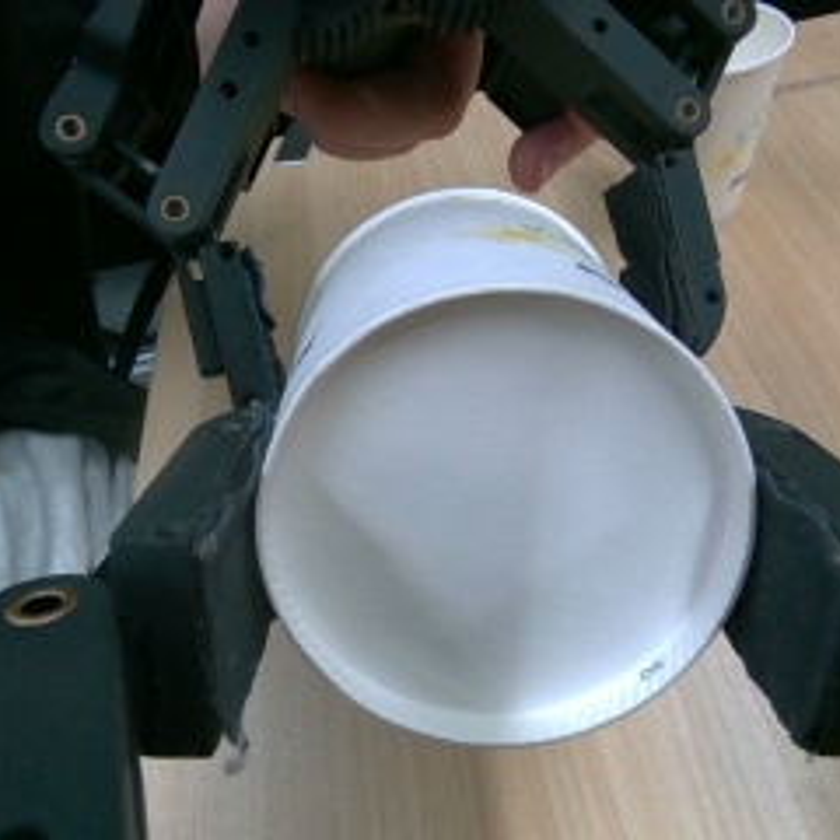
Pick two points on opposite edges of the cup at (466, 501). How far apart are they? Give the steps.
True span: about 5.0 cm
Endpoints: (311, 658), (650, 318)
Apparent span = sqrt((650 - 311)^2 + (658 - 318)^2) = 480 px
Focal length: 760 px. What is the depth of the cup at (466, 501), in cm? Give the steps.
Depth = focal length * true span / apparent span = 760 * 5.0 / 480 = 7.9 cm
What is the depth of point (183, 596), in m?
0.070
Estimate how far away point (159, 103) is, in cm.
14.9
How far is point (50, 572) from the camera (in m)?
0.278
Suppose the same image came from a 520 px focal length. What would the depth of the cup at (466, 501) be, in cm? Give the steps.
Depth = focal length * true span / apparent span = 520 * 5.0 / 480 = 5.4 cm
